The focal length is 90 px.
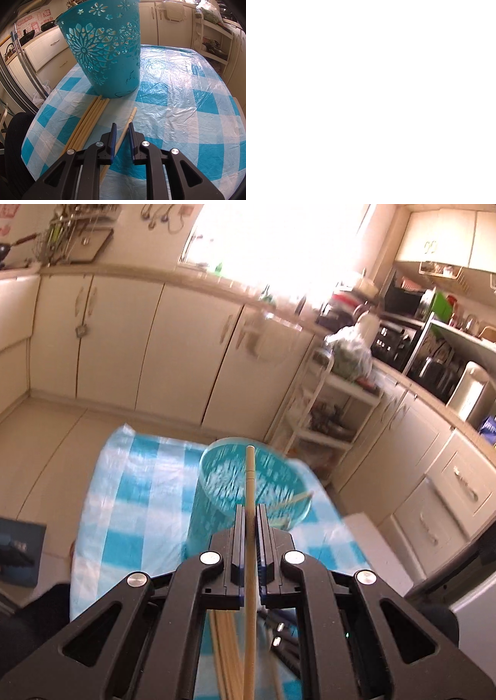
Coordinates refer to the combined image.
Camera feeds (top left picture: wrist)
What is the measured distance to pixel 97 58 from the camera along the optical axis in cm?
10.7

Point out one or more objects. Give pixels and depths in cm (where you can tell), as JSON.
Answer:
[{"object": "single chopstick", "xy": [130, 119]}, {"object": "blue-checked table", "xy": [184, 86], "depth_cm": 16.2}, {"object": "teal perforated basket", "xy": [106, 51], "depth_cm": 10.0}]

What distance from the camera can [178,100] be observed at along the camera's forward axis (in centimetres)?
14.4

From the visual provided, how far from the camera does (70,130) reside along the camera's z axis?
141 millimetres

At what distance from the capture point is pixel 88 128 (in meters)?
0.137

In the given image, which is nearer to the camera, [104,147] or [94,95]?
[104,147]

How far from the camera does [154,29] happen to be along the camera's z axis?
70.0cm

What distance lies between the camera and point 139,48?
0.437 feet

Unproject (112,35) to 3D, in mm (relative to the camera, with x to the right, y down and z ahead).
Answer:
(-11, -76, 86)

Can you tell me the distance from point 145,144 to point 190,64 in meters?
0.266

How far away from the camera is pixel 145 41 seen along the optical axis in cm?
85.4

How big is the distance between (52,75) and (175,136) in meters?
1.269

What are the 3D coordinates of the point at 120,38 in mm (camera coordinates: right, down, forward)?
(-3, -76, 92)

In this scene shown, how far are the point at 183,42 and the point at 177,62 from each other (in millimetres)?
809

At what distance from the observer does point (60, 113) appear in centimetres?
17.0

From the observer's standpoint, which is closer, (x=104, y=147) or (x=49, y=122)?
(x=104, y=147)

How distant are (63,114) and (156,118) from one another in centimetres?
17.6

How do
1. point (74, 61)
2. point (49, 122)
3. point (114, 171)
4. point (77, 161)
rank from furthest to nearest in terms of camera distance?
point (74, 61) > point (49, 122) > point (114, 171) > point (77, 161)
